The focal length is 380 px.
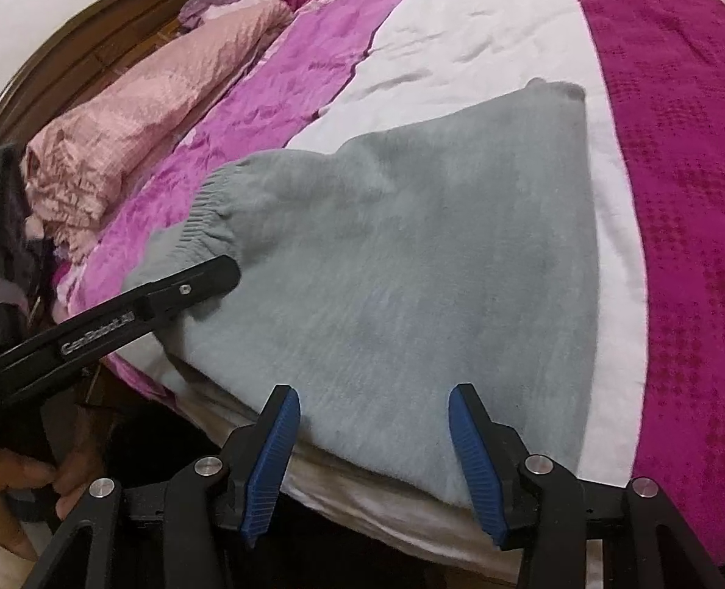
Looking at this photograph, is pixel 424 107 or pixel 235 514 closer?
pixel 235 514

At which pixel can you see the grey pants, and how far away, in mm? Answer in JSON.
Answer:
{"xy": [405, 284], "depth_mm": 157}

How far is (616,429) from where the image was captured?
97 mm

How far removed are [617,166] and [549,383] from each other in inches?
4.63

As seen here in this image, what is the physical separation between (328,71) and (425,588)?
0.730m

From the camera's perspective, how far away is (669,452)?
83 millimetres

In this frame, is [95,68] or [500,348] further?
[95,68]

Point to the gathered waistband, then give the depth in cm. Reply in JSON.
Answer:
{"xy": [204, 217], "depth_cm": 20.5}

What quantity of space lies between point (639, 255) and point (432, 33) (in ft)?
1.238

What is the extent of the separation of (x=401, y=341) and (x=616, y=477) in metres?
0.096

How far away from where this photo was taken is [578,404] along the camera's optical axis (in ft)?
0.334

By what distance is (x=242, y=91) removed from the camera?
66.1cm

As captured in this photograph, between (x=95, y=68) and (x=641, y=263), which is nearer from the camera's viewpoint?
(x=641, y=263)

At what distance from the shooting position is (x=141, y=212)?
0.500m

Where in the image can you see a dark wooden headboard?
(88, 46)

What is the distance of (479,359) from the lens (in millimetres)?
126

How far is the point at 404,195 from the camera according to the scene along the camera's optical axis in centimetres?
17.5

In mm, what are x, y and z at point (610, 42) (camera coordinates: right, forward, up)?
(189, 191, 195)

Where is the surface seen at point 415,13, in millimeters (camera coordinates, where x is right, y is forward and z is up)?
(74, 431, 410)

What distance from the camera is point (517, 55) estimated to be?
0.794ft
